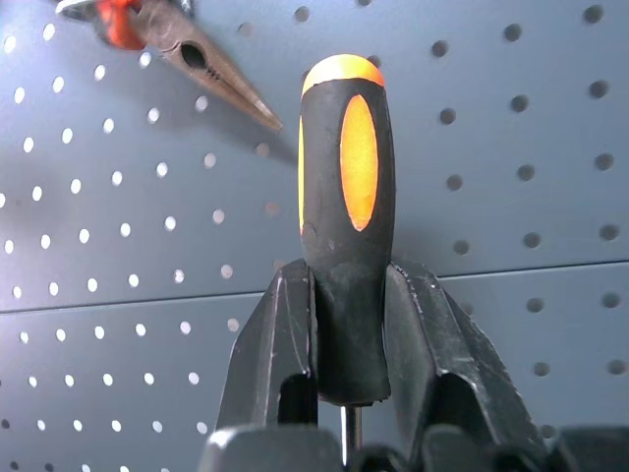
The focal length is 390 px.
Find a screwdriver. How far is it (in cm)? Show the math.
Location: (346, 188)
Edge pixels: (305, 255), (389, 255)
Size in pixels = 389 - 305 = 84 px
True size ≈ 1.9 cm
Depth = focal length × true size / size in pixels = 390 × 1.9 / 84 = 8.8 cm
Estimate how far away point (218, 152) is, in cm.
17.7
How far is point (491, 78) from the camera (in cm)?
15.5
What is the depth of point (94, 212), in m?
0.195
